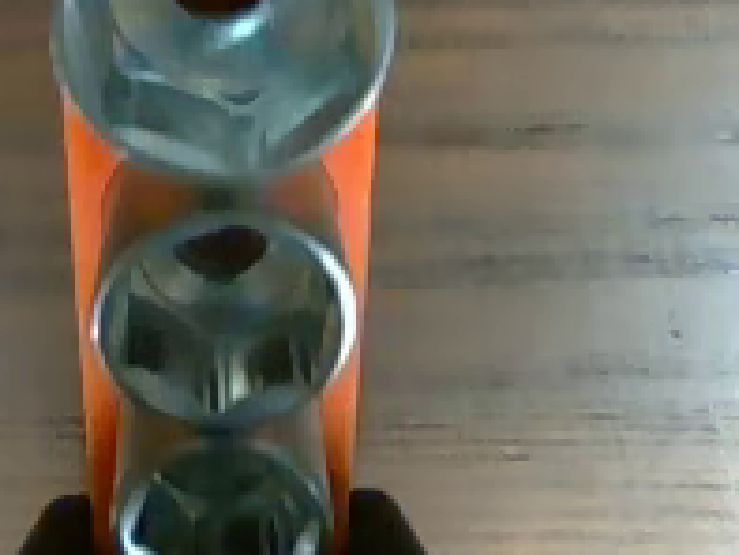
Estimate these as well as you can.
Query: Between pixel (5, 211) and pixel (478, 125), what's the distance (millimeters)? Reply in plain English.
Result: It comes to 34 millimetres.
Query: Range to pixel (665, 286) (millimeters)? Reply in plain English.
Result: Close to 95 millimetres.
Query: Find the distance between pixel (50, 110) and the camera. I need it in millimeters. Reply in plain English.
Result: Its depth is about 81 millimetres.
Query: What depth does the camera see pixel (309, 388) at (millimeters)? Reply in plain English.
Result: Roughly 72 millimetres from the viewpoint.
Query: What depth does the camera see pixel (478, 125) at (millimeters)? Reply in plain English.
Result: That's 85 millimetres.
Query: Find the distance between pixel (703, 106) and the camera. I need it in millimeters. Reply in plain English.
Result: Around 86 millimetres.
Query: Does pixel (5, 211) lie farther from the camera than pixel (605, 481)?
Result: no
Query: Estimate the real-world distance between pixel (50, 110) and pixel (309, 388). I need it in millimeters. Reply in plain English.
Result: approx 27 millimetres
